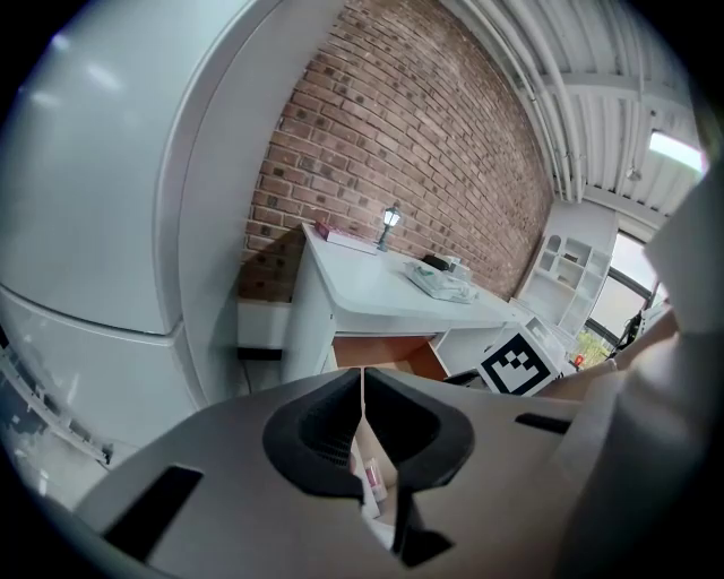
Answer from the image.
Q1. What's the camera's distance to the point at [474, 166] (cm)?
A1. 82.9

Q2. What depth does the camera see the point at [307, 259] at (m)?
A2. 0.517

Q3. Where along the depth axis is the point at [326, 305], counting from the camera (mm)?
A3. 284

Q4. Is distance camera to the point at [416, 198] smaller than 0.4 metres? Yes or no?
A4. no

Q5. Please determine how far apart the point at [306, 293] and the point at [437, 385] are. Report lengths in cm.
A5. 42.8

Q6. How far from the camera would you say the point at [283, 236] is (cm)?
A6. 64.2

